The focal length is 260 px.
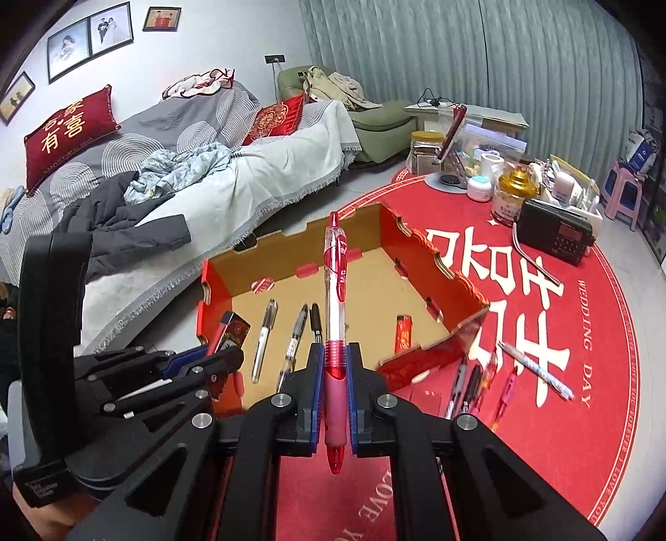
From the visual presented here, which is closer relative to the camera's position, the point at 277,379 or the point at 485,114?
the point at 277,379

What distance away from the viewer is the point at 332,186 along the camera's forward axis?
1.727 metres

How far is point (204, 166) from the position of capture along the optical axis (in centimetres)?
95.5

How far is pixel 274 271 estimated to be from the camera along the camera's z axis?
0.407 meters

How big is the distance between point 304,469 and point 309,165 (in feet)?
4.399

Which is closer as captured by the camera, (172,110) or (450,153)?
(450,153)

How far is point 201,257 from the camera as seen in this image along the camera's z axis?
91.4 cm

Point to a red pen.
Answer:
[335,291]

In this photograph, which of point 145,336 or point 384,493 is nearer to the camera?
point 384,493

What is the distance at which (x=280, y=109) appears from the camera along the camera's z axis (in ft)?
4.231

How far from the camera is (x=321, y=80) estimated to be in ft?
5.418

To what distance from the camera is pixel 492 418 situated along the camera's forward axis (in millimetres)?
214

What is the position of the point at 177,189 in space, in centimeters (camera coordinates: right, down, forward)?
(-67.1, -40.5, 89.1)

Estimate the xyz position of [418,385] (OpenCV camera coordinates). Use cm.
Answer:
(9.4, 11.3, 26.3)

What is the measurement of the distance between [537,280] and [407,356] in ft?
1.022

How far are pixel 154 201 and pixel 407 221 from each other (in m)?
0.951

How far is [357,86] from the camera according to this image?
1.745 m

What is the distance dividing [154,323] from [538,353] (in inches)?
53.19
